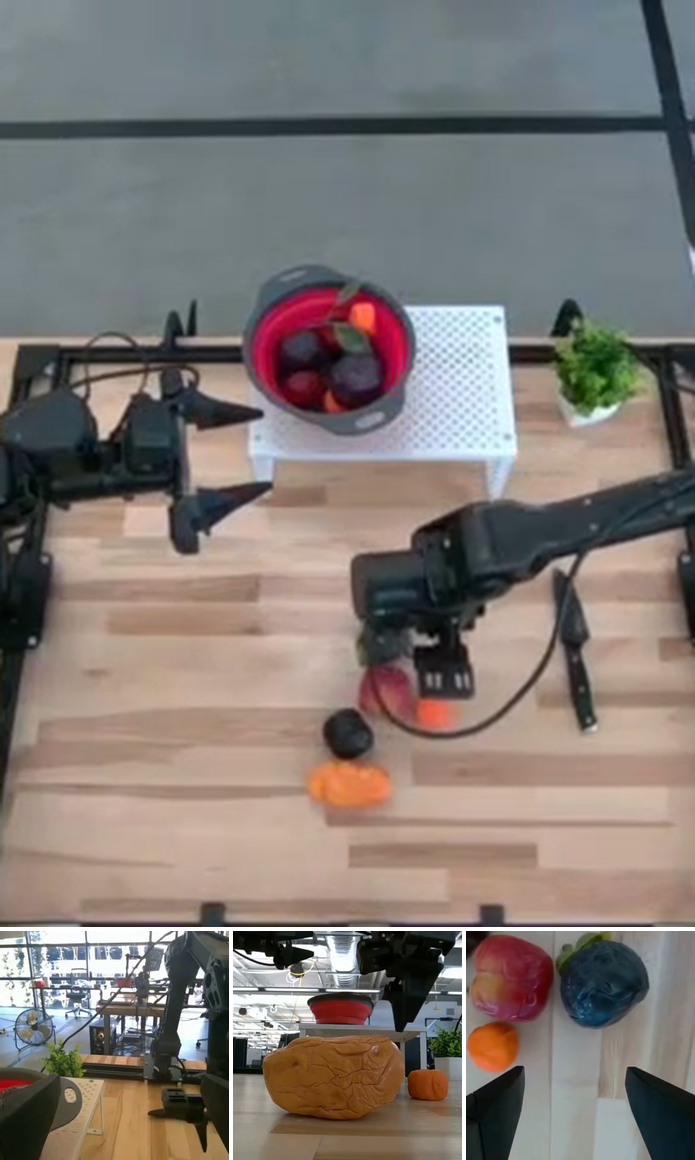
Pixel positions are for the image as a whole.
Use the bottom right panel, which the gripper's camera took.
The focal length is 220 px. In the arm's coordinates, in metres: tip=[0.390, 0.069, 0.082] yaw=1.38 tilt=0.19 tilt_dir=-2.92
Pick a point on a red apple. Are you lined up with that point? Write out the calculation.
Red apple: at (510, 978)
Where the gripper would land: (575, 1038)
Gap right in the picture: about -0.043 m
Gap up in the picture: about 0.049 m
Picture right, in the arm's axes = (cos(yaw), sin(yaw)) = (cos(1.38), sin(1.38)) = (0.190, 0.982)
Picture up, in the arm's axes = (-sin(yaw), cos(yaw)) = (-0.982, 0.190)
Move = gap right * picture right + gap up * picture up = -0.043 * (0.190, 0.982) + 0.049 * (-0.982, 0.190) = (-0.056, -0.033) m
Target = tip + move = (0.390, 0.069) + (-0.056, -0.033) = (0.334, 0.036) m
Distance to move = sqrt((-0.056)^2 + (-0.033)^2) = 0.065 m
Lined up (within 0.02 m)? 0.065 >= 0.02, so no
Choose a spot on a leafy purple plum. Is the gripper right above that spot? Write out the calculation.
Leafy purple plum: at (604, 974)
Where the gripper would land: (575, 1038)
Gap right in the picture: about 0.017 m
Gap up in the picture: about 0.051 m
Picture right, in the arm's axes = (cos(yaw), sin(yaw)) = (cos(1.38), sin(1.38)) = (0.190, 0.982)
Picture up, in the arm's axes = (-sin(yaw), cos(yaw)) = (-0.982, 0.190)
Move = gap right * picture right + gap up * picture up = 0.017 * (0.190, 0.982) + 0.051 * (-0.982, 0.190) = (-0.047, 0.026) m
Target = tip + move = (0.390, 0.069) + (-0.047, 0.026) = (0.343, 0.095) m
Distance to move = sqrt((-0.047)^2 + 0.026^2) = 0.054 m
Lined up (within 0.02 m)? 0.054 >= 0.02, so no
